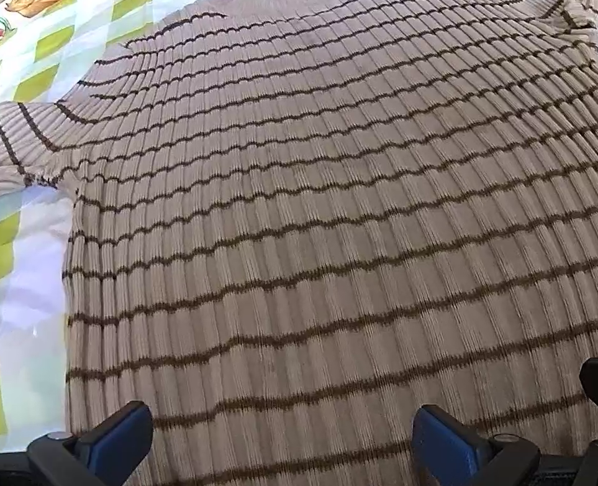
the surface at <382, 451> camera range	16.2 cm
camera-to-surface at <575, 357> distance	16.9 cm
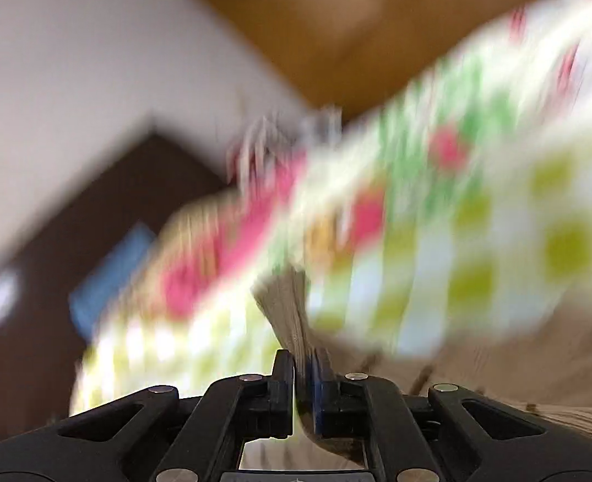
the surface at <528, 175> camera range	41.0 cm
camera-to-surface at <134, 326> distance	95.8 cm
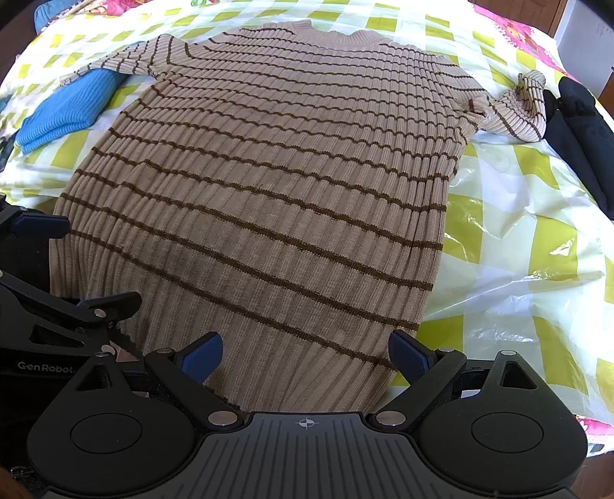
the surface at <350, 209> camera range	19.8 cm
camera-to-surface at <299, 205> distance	20.0 cm
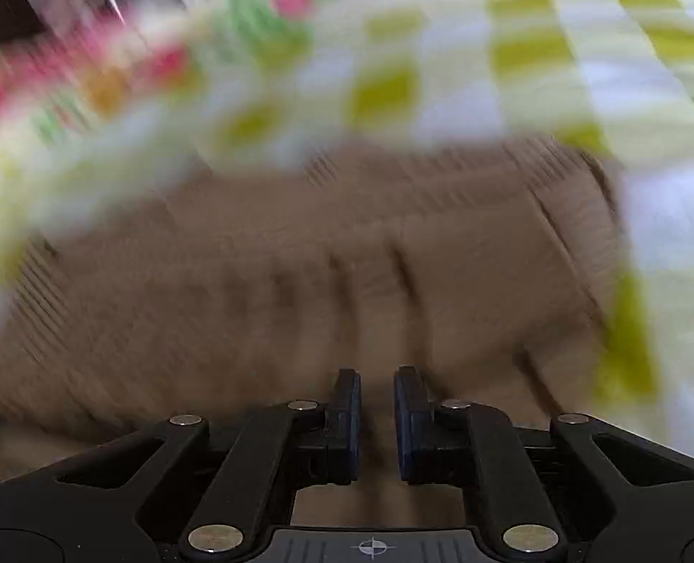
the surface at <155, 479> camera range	6.9 cm
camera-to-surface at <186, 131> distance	44.0 cm
